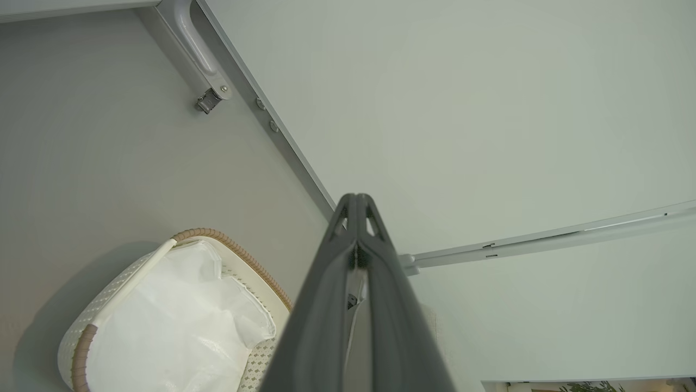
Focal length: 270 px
What's the z-distance of the surface at (119, 365) from the camera? (in cm) Digits only. -> 30.3
The surface at (492, 349) is how far from the camera? (in cm) Digits only. -> 116.2
depth from camera for the surface at (151, 140)
(in cm) Digits only. -> 48.0
From where the camera stands, is the surface at (466, 286) or the surface at (462, 188) closer? -> surface at (462, 188)
Tell me whether the surface at (154, 102) is closer to the camera than the surface at (309, 257). Answer yes or no. -> Yes
Checking: how far is the surface at (151, 140) from the surface at (154, 102)? (in cm) Digits only. -> 8.1
